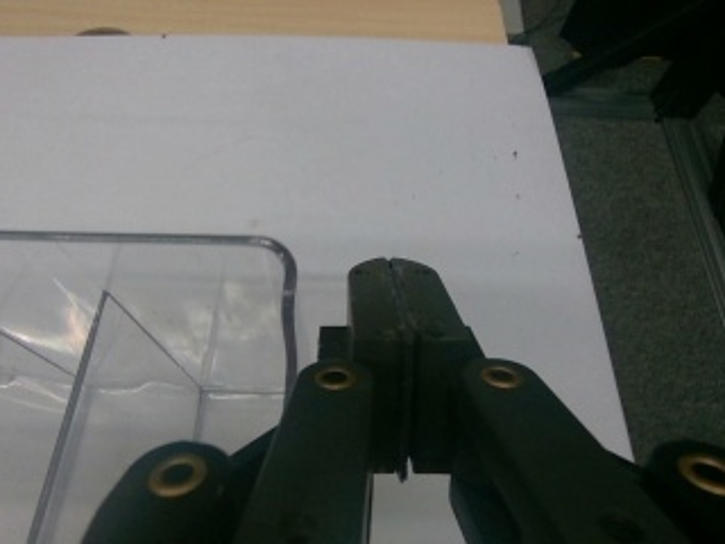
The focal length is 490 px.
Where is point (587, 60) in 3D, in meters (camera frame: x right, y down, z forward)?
(0.493, -0.465, 1.090)

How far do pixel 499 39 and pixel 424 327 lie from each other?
27.3 cm

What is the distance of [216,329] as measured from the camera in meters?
0.175

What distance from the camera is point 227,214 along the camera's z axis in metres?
0.212

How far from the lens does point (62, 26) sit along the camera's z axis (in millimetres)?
305

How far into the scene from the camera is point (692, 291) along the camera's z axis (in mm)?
948

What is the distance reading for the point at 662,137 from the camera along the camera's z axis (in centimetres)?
112.4

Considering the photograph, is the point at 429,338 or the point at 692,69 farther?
the point at 692,69

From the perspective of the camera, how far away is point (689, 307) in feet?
3.058

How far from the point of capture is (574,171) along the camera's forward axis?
42.44 inches

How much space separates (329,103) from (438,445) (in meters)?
0.201

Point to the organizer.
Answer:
(80, 341)

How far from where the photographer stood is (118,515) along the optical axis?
5.0cm

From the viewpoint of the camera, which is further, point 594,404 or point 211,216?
point 211,216

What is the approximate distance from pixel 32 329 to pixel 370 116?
0.564 ft

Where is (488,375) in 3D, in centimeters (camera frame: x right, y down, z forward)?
(1.8, 1.5, 7.3)

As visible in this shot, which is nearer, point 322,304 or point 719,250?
point 322,304

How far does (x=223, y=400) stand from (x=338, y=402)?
120 mm
